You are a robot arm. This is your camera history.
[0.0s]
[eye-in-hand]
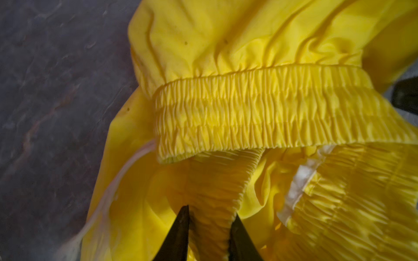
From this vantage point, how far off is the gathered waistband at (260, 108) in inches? 2.9
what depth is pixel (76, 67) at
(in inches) 6.9
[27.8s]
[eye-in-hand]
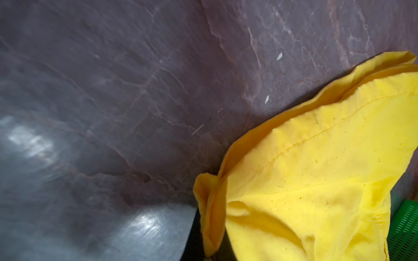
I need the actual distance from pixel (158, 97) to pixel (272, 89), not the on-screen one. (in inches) 3.2
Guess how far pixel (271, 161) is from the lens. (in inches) 4.4
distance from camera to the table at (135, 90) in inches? 2.8
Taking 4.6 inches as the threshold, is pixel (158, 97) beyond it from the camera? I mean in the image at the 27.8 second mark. No.
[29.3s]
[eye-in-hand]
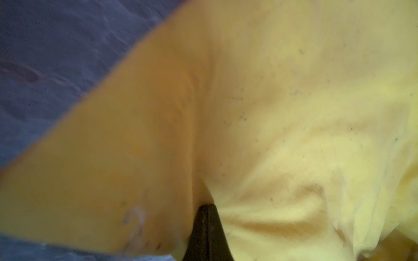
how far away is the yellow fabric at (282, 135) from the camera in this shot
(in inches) 3.6
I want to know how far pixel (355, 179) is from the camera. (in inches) 4.8
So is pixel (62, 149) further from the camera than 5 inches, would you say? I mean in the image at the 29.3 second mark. No.
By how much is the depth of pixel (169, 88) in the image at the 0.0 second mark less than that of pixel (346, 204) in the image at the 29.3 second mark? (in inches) 1.7
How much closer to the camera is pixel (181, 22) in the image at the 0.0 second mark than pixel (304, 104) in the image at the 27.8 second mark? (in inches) 1.8
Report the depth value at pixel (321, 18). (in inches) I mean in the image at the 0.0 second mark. 2.9
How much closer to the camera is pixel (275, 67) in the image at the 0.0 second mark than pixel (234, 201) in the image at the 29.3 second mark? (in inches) 1.1
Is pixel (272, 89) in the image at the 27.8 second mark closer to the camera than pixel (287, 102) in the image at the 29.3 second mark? No.
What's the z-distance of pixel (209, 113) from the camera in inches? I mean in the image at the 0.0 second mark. 3.0
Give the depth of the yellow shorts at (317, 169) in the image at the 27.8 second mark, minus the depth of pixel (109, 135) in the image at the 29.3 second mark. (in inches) 2.8
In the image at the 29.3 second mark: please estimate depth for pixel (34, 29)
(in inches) 2.1
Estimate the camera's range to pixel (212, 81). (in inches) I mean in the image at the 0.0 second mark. 3.0
